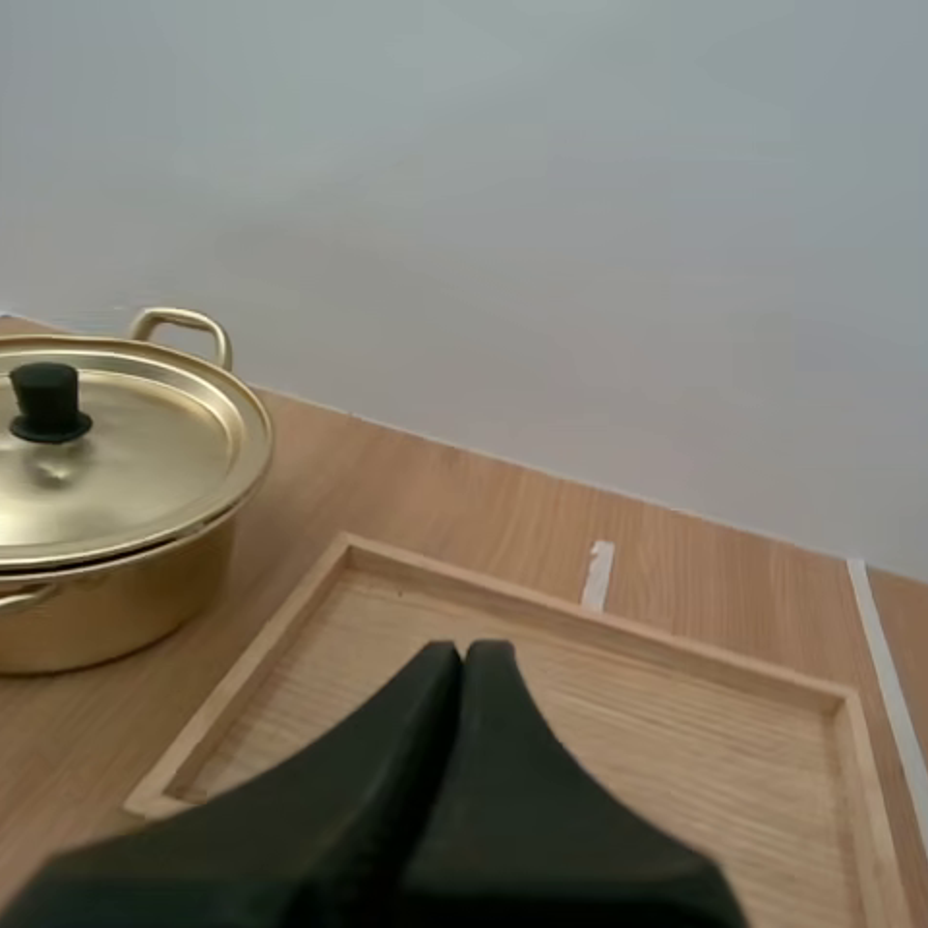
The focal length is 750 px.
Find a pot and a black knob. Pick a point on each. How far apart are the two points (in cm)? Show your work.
Pot: at (97, 464), depth ≈ 29.0 cm
Black knob: at (47, 387), depth ≈ 28.1 cm
Gap across the image ≈ 3.2 cm
Depth gap = 29.0 − 28.1 = 0.9 cm
Straight-line distance = √(gap across the image² + depth gap²) = √(3.2² + 0.9²) = 3.3 cm
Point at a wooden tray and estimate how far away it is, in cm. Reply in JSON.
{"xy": [743, 754], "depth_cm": 32.4}
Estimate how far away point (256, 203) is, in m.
0.449
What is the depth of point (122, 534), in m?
0.261
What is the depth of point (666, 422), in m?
0.469
